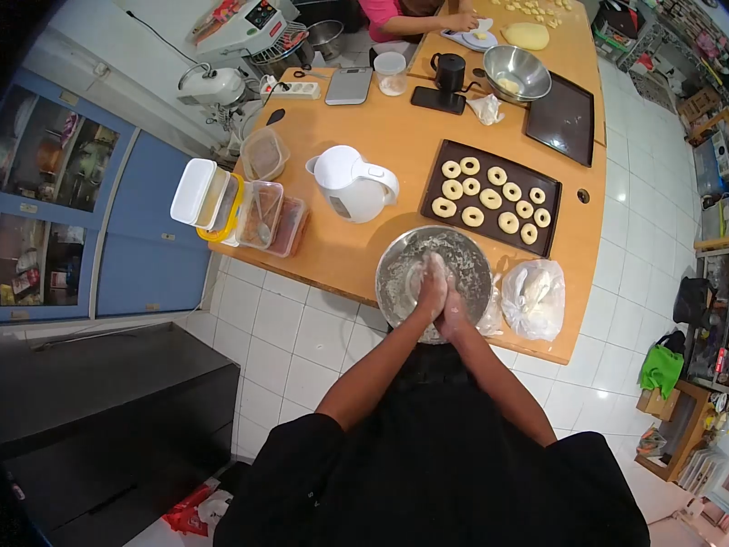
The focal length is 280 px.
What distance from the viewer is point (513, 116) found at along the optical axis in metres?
0.668

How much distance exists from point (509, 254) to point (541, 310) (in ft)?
0.562

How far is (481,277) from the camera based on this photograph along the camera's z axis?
24.36 inches

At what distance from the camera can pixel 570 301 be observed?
24.43 inches

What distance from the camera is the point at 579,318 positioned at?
61.2cm

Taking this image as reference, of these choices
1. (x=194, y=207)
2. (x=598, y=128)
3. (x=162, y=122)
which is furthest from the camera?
(x=162, y=122)

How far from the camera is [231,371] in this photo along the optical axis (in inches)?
61.33

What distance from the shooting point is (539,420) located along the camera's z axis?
332 millimetres

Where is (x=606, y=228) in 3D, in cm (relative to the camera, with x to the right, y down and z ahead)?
(144.3, -29.4, 120.5)

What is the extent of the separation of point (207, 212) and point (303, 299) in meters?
0.991

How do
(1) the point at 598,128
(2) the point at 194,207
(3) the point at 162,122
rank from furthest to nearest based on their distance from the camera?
1. (3) the point at 162,122
2. (1) the point at 598,128
3. (2) the point at 194,207

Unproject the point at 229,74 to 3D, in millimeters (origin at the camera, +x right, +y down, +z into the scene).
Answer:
(-638, -901, 924)

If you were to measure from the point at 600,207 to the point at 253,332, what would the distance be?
5.935ft

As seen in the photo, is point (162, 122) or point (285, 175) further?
point (162, 122)

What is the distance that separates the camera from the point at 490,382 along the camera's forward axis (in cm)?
41.1

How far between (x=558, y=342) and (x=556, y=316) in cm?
10.2

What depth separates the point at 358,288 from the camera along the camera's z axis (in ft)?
2.463

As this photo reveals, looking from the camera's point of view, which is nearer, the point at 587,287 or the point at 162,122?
the point at 587,287

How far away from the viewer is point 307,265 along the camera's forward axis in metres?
0.785

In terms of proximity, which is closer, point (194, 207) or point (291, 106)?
point (194, 207)

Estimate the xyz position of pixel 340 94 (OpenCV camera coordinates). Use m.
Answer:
(-0.087, -0.561, 0.753)

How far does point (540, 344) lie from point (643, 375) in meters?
1.441

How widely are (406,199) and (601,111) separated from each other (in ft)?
2.687
